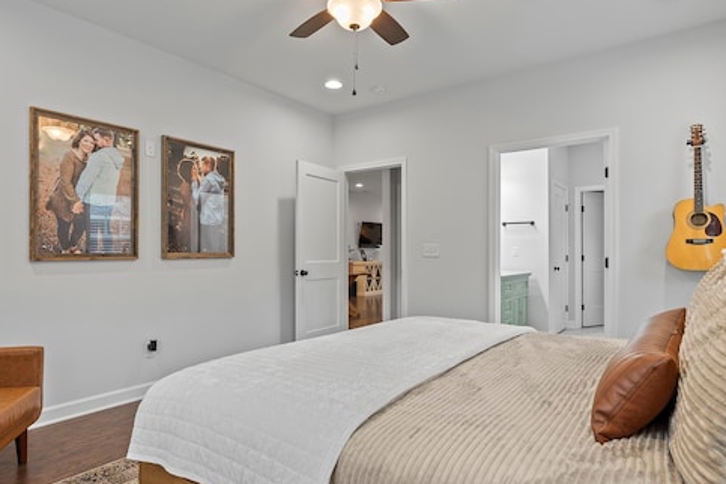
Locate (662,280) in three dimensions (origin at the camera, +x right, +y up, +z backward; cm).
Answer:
(219, -28, -331)

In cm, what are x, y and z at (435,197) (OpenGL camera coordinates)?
(71, 43, -444)

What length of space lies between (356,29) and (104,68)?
6.54 feet

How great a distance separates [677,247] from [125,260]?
3946 mm

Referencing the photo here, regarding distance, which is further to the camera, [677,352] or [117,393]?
[117,393]

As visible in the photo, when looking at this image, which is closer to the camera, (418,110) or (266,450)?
(266,450)

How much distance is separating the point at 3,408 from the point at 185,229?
1895mm

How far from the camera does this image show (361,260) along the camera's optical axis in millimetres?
10244

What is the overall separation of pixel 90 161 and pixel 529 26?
10.5ft

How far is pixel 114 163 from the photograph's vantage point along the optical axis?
3.32 m

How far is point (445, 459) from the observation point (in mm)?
1002

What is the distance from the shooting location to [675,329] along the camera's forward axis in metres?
1.44

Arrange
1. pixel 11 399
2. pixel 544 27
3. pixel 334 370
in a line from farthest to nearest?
1. pixel 544 27
2. pixel 11 399
3. pixel 334 370

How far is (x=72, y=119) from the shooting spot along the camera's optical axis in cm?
310

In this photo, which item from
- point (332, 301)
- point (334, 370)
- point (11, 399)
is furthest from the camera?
point (332, 301)

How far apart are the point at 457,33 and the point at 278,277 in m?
2.71

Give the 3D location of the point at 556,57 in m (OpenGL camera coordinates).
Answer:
(1.57, 1.49, -3.67)

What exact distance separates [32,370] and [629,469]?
2690 millimetres

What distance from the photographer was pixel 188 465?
1.37 meters

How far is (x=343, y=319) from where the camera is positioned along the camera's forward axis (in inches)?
201

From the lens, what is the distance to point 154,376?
3.55 m

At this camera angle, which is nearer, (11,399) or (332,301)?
(11,399)

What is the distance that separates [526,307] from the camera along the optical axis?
5.73m
